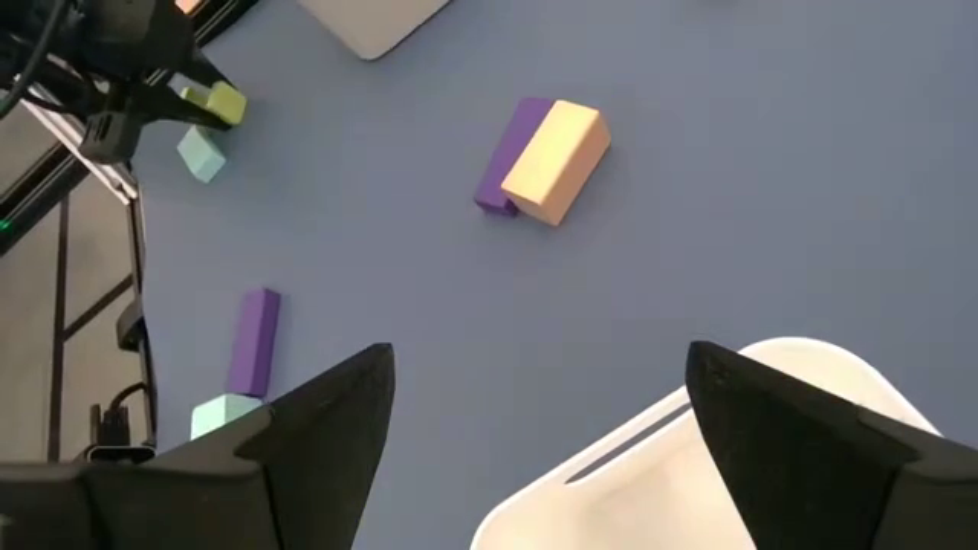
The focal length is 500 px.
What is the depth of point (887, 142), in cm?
22.1
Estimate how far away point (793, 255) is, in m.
0.223
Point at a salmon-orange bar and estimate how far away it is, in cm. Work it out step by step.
Pixel: (566, 150)
Opposite edges: (529, 142), (586, 178)
Size in pixels = √((586 - 529)² + (178 - 142)²) = 67 px
Real size ≈ 3.7 cm
Distance = focal length · real size / size in pixels = 500 · 3.7 / 67 = 27.6 cm
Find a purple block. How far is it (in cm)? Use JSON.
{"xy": [494, 200], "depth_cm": 28.6}
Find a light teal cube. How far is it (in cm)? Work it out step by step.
Pixel: (225, 407)
Opposite edges: (191, 425), (247, 397)
Size in pixels = √((247 - 191)² + (425 - 397)²) = 63 px
Real size ≈ 3.8 cm
Distance = focal length · real size / size in pixels = 500 · 3.8 / 63 = 30.2 cm
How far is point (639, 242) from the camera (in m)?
0.258
